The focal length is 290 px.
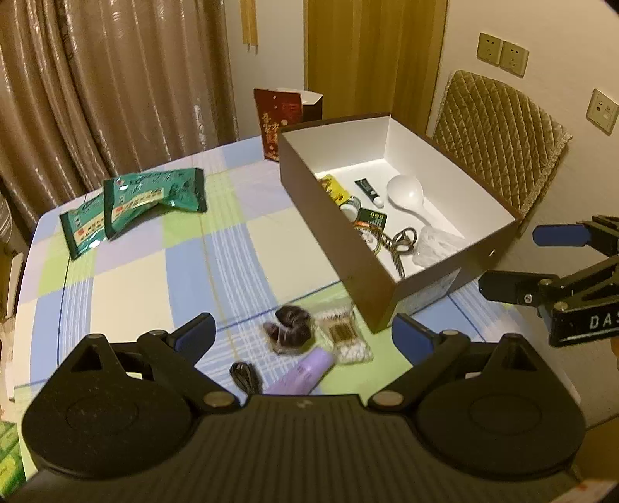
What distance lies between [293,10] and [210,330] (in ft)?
2.43

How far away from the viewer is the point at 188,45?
1.00m

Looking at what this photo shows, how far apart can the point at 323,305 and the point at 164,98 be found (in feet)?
4.33

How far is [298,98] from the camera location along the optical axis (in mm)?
457

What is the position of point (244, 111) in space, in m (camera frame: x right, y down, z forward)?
(-0.280, -0.633, 1.233)

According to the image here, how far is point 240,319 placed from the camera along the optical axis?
14.31 inches

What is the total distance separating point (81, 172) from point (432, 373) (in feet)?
5.38

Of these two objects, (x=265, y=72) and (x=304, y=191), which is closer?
(x=304, y=191)

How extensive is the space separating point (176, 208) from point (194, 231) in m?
0.08

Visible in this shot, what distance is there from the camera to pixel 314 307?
0.38 m

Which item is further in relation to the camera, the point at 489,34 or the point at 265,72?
the point at 265,72

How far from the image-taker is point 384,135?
1.829 ft

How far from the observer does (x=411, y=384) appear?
6.5cm

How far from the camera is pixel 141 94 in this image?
1.09 meters

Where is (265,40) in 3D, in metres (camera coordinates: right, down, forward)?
(-0.119, -0.646, 0.730)

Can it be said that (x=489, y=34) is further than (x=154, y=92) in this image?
No

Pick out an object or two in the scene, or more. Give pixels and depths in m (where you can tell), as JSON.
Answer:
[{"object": "quilted chair", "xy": [503, 136], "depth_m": 0.614}, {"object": "purple tube", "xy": [302, 373], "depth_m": 0.290}, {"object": "dark hair tie", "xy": [289, 329]}, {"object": "brown cardboard box", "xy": [333, 228], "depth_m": 0.364}, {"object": "white spoon", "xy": [406, 192], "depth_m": 0.494}, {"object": "red paper bag", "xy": [284, 116], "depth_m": 0.494}]

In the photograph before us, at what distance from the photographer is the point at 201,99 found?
1.25 meters
